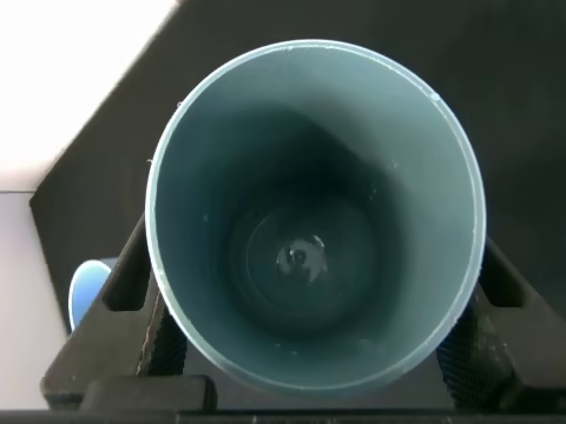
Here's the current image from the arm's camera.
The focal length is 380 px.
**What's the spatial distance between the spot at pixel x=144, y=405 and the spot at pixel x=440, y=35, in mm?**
Roughly 234 millimeters.

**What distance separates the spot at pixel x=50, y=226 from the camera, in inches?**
Roughly 20.1 inches.

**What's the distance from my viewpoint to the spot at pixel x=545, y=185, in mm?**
Roughly 194 millimeters.

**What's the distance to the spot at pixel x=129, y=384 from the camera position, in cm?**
Roughly 6.5 centimeters.

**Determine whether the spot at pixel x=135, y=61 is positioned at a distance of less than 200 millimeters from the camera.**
No.

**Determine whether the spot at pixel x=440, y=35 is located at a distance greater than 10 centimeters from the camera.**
Yes.

